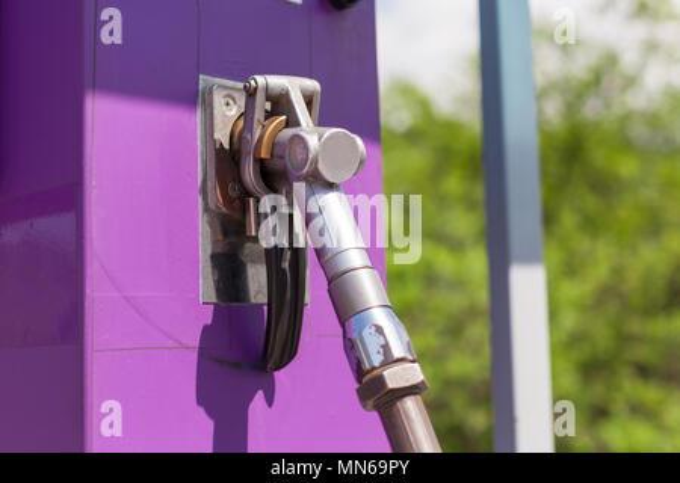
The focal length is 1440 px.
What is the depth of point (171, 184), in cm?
101.5
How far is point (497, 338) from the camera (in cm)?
123.8
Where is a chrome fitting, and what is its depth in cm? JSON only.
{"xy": [375, 341], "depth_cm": 93.0}
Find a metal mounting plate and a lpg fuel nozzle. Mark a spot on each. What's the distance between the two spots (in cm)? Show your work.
Metal mounting plate: at (225, 206), depth ≈ 103.6 cm
Lpg fuel nozzle: at (334, 245), depth ≈ 96.0 cm
Offset in the image plane ≈ 8.3 cm
Depth offset = 103.6 − 96.0 = 7.6 cm
Distance = √(offset in the image plane² + depth offset²) = √(8.3² + 7.6²) = 11.3 cm
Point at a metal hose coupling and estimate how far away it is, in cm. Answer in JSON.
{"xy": [367, 323], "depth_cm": 93.6}
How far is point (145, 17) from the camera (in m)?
1.016
